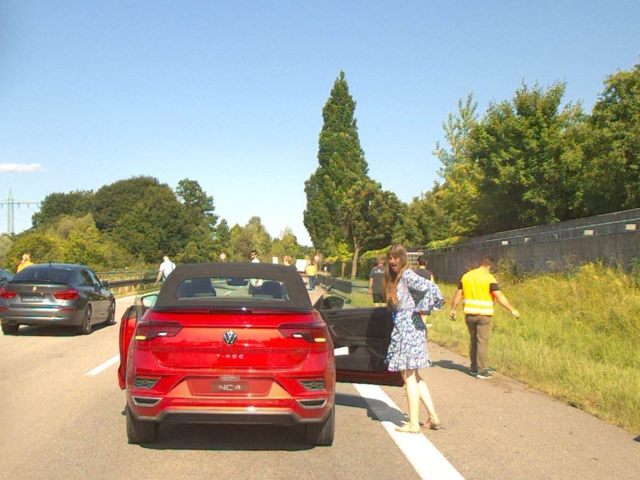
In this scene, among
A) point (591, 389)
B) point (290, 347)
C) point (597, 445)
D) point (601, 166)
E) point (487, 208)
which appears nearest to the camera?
point (290, 347)

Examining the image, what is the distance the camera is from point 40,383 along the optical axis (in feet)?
35.5

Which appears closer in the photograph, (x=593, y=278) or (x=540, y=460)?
(x=540, y=460)

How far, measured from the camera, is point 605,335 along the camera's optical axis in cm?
1608

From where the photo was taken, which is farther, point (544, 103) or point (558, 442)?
point (544, 103)

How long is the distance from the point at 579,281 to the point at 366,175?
44724mm

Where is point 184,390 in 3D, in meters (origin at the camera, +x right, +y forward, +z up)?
(-1.06, 6.67, -1.12)

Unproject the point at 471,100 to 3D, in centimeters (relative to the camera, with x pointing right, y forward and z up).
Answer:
(758, 4402, 667)

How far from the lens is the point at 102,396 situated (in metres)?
9.88

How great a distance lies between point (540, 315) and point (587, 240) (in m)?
3.28

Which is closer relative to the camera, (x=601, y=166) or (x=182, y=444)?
(x=182, y=444)

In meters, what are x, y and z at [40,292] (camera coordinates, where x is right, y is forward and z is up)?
(-5.76, 17.44, -1.03)

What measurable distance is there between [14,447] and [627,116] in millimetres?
19186

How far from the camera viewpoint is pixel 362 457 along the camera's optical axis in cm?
698

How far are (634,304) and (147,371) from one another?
39.6 ft

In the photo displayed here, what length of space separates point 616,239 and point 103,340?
41.3 feet

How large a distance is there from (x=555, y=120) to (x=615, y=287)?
13012mm

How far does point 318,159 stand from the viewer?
65.2 metres

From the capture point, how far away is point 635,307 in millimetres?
16323

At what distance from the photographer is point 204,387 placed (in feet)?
22.0

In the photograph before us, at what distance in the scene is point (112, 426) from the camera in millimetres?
8117

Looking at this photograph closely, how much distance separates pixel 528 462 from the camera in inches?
273

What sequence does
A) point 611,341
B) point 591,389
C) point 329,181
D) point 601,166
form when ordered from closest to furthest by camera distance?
point 591,389
point 611,341
point 601,166
point 329,181
